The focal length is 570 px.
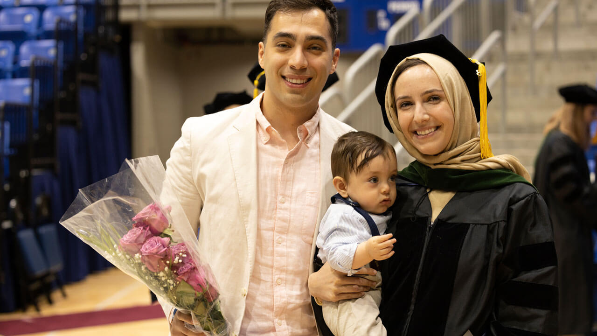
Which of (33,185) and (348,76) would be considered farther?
(33,185)

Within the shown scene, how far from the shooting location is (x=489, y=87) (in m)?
5.56

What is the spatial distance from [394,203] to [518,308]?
514mm

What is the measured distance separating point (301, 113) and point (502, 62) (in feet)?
14.8

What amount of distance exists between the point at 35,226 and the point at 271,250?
545 centimetres

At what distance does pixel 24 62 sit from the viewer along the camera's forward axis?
24.6 feet

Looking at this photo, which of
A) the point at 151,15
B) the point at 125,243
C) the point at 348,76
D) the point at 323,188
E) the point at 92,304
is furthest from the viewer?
the point at 151,15

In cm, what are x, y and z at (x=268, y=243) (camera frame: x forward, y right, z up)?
(190, -10, -25)

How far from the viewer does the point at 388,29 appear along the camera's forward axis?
893 cm

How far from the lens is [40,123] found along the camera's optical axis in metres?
7.08

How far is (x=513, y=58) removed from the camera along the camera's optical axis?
6.54 meters

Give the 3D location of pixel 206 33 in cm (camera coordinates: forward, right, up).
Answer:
(1173, -188, 275)

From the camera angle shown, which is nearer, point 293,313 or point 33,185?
point 293,313

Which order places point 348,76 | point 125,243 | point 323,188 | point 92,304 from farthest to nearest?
point 92,304 → point 348,76 → point 323,188 → point 125,243

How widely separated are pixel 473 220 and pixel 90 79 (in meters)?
7.55

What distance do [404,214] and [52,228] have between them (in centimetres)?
580

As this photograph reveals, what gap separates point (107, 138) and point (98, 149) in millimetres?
238

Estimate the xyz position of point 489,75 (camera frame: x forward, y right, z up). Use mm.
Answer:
(5738, 1906, 926)

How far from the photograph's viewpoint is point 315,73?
1.89 meters

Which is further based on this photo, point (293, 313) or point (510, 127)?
point (510, 127)

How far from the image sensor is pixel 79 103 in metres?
7.95

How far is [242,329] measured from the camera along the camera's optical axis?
6.16 feet

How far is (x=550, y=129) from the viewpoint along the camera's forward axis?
4508mm
